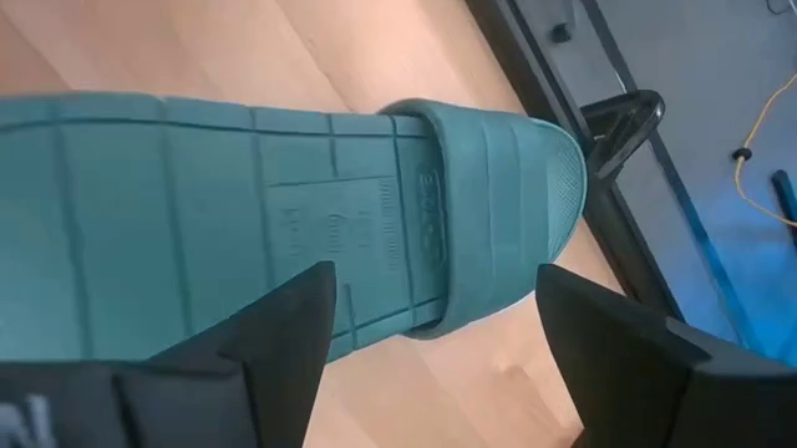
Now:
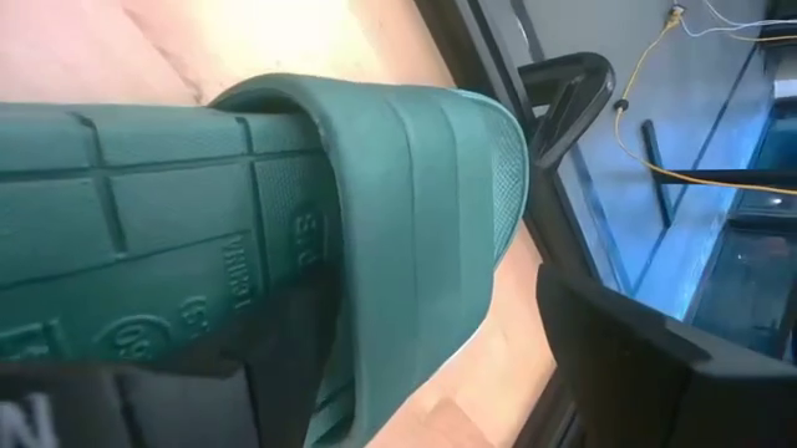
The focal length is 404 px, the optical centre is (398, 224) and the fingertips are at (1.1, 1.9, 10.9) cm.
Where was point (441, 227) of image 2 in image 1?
[507, 196]
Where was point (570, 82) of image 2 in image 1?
[627, 113]
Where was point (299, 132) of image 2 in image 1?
[421, 127]
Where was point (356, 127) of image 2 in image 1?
[456, 127]
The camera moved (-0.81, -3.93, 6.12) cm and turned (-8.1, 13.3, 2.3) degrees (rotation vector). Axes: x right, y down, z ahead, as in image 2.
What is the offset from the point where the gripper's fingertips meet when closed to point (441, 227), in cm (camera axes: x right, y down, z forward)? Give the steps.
Same point in image 1: (507, 196)
Lens distortion: small
With the camera's turn undone = (507, 196) rotated by (8.1, -13.3, -2.3) degrees = (409, 137)
Shift in y = 137 - 227 = -90 px
Pixels from centre = 137 - 224 = -87 px
Depth = (focal length × move down - pixels from centre × move ahead) / shift = (404 × (-3.93) - (-87) × 6.12) / (-90) = (-1587.72 - (-532.44)) / (-90) = -1055.28 / (-90) = 11.7 cm
Right of the camera = (x - centre x) × depth / focal length = (441 - 398) × 11.7 / 404 = 1.2 cm
Down from the camera = (y - centre y) × depth / focal length = (227 - 224) × 11.7 / 404 = 0.1 cm
From the fingertips = (right, down, depth) - fingertips = (1.2, 0.1, 11.7) - (1.1, 1.9, 10.9) = (0.1, -1.8, 0.8) cm
Would the fingertips close on that exact spot? maybe
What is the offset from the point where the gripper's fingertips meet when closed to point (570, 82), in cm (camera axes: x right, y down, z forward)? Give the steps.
Same point in image 1: (627, 113)
Lens distortion: small
With the camera's turn undone = (627, 113) rotated by (8.1, -13.3, -2.3) degrees = (518, 56)
Shift in x = 518 - 570 = -52 px
Pixels from centre = 518 - 398 = 120 px
Depth = (focal length × move right - pixels from centre × move ahead) / shift = (404 × (-0.81) - 120 × 6.12) / (-52) = (-327.24 - 734.4) / (-52) = -1061.64 / (-52) = 20.4 cm
Right of the camera = (x - centre x) × depth / focal length = (570 - 398) × 20.4 / 404 = 8.7 cm
Down from the camera = (y - centre y) × depth / focal length = (82 - 224) × 20.4 / 404 = -7.2 cm
From the fingertips = (right, down, depth) - fingertips = (8.7, -7.2, 20.4) - (1.1, 1.9, 10.9) = (7.6, -9.1, 9.5) cm
Would the fingertips close on that exact spot? no
